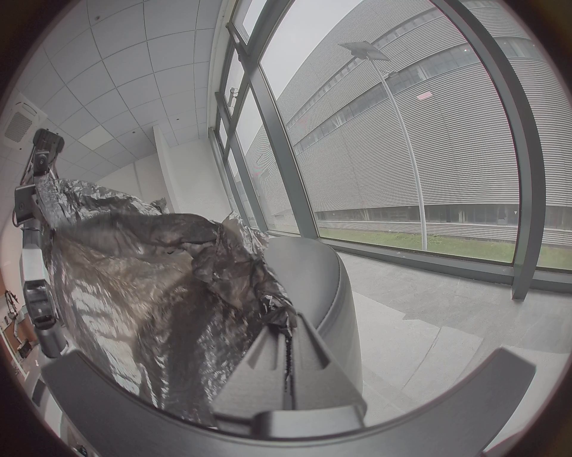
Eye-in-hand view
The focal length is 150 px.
The spot at (343, 297) is at a depth of 0.127 metres.
The distance from the camera to the spot at (407, 344) comes out to 0.323 metres.
The camera depth at the spot at (194, 201) is 2.897 metres.
In this photo, of the spot at (327, 116) and the spot at (321, 177), the more distant one is the spot at (321, 177).
The straight-line distance between the spot at (407, 344) and the spot at (282, 109) is 1.599 metres.
Checking the spot at (204, 161) against the spot at (282, 109), the farther from the camera turns out to be the spot at (204, 161).
